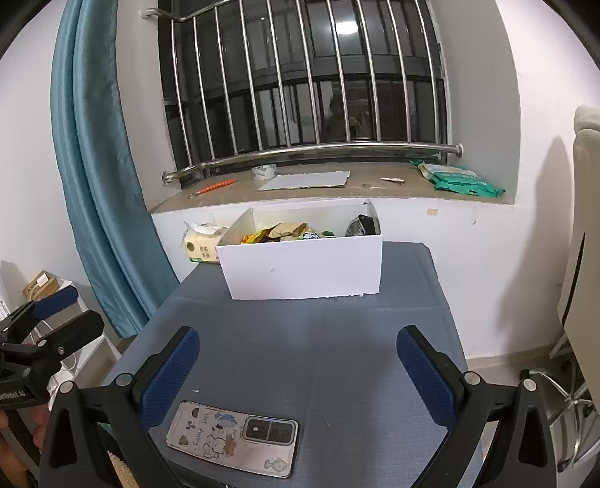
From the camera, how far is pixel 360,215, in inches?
That's 19.8 inches.
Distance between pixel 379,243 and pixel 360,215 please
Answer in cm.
roughly 15.2 centimeters
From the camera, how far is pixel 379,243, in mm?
364 millimeters.
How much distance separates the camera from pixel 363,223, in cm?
Somewhere near 48.1 centimeters.
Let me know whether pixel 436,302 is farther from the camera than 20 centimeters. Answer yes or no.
Yes.
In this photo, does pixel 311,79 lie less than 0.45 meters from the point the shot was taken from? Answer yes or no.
No.
